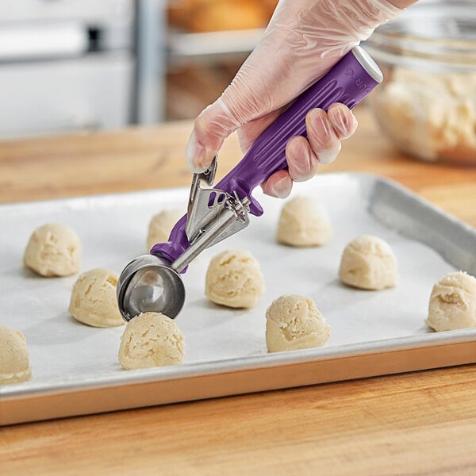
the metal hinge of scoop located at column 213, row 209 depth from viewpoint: 787mm.
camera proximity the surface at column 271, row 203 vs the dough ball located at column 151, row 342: The dough ball located at column 151, row 342.
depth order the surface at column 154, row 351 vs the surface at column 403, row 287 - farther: The surface at column 403, row 287.
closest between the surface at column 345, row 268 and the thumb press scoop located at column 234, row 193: The thumb press scoop located at column 234, row 193.
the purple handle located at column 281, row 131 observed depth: 785mm.
